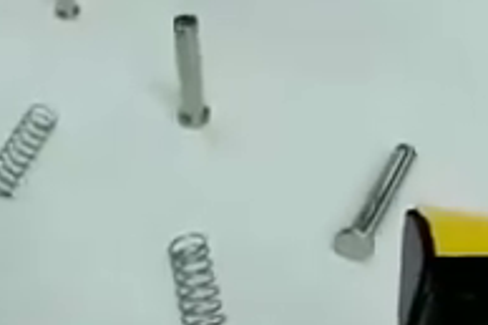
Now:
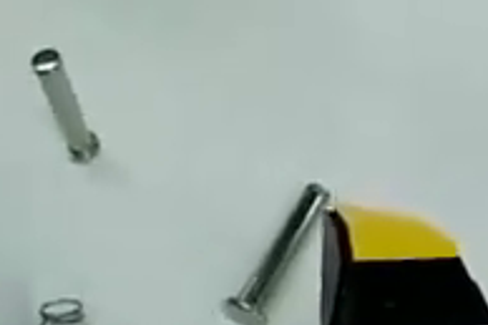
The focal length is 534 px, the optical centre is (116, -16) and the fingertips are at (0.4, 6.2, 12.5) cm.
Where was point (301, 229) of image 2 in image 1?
[396, 175]
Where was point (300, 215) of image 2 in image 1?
[393, 165]
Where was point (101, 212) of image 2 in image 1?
[213, 168]
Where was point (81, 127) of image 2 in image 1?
[198, 93]
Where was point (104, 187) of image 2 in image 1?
[214, 148]
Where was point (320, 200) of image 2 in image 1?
[409, 157]
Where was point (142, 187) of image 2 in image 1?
[249, 148]
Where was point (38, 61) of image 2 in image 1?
[178, 22]
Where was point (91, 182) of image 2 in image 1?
[202, 144]
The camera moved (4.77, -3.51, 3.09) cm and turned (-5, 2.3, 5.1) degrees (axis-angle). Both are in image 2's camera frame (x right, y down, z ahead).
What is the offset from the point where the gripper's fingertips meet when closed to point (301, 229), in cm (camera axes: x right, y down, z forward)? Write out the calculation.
In image 1: (396, 175)
Lens distortion: large, but it has little effect on this depth
Corrected for the turn = (396, 175) rotated by (5, -2.3, -5.1) degrees = (376, 97)
Disparity in y = 97 - 229 = -132 px
Pixels from centre = 97 - (-16) = 113 px
Depth = (focal length * move down - pixels from centre * move ahead) / disparity = (534 * (-3.51) - 113 * 3.09) / (-132) = (-1874.34 - 349.17) / (-132) = -2223.51 / (-132) = 16.8 cm
Right of the camera: about 6.6 cm
Down from the camera: about 8.7 cm
From the fingertips = (right, down, depth) - fingertips = (6.6, 8.7, 16.8) - (0.4, 6.2, 12.5) = (6.2, 2.5, 4.3) cm
Is that point where the fingertips would close? no
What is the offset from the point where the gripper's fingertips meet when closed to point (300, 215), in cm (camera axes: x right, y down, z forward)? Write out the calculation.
In image 1: (393, 165)
Lens distortion: large, but it has little effect on this depth
Corrected for the turn = (393, 165) rotated by (5, -2.3, -5.1) degrees = (373, 88)
Disparity in y = 88 - 215 = -127 px
Pixels from centre = 88 - (-16) = 104 px
Depth = (focal length * move down - pixels from centre * move ahead) / disparity = (534 * (-3.51) - 104 * 3.09) / (-127) = (-1874.34 - 321.36) / (-127) = -2195.7 / (-127) = 17.3 cm
Right of the camera: about 6.6 cm
Down from the camera: about 8.4 cm
From the fingertips = (right, down, depth) - fingertips = (6.6, 8.4, 17.3) - (0.4, 6.2, 12.5) = (6.2, 2.2, 4.8) cm
Is that point where the fingertips would close? no
